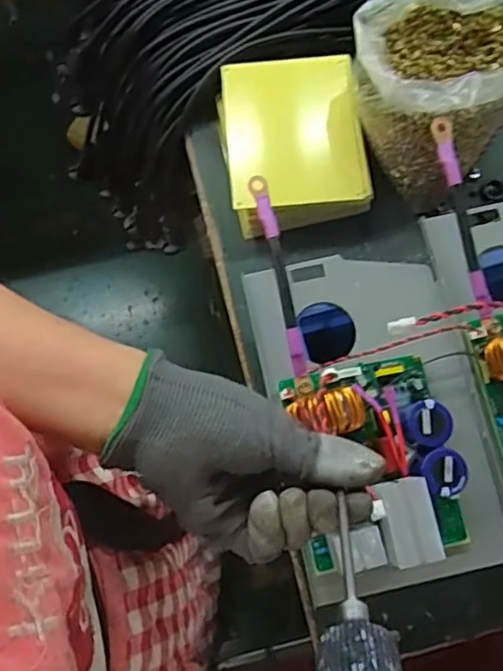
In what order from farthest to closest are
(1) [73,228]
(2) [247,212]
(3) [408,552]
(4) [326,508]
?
(1) [73,228], (2) [247,212], (3) [408,552], (4) [326,508]

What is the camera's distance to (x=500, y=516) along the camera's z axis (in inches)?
20.44

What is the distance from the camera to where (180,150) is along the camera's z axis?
0.695 metres

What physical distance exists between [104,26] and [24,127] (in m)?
0.789

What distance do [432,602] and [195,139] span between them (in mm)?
512

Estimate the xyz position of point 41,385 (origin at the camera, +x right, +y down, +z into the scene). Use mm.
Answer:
(-104, 24, 317)

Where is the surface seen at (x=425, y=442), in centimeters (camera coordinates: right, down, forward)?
(12.9, 7.9, 47.9)

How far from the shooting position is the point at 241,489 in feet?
1.095

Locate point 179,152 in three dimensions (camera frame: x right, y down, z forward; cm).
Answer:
(-8.0, -20.4, 70.0)

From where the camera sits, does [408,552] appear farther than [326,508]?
Yes

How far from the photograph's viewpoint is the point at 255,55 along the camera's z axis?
0.637 meters

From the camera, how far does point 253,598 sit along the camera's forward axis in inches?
47.66

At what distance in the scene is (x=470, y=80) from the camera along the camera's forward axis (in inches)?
20.83

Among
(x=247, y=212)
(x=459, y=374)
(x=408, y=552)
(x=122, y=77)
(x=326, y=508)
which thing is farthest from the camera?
(x=122, y=77)

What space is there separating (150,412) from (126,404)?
1.3 cm

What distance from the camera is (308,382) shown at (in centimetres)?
52.2

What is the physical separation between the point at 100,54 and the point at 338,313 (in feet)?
1.386

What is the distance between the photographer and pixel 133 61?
684 millimetres

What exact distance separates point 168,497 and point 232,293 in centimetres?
34.4

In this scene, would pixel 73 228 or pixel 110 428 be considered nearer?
pixel 110 428

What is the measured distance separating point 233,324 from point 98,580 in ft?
1.091

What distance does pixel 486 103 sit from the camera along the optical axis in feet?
1.793
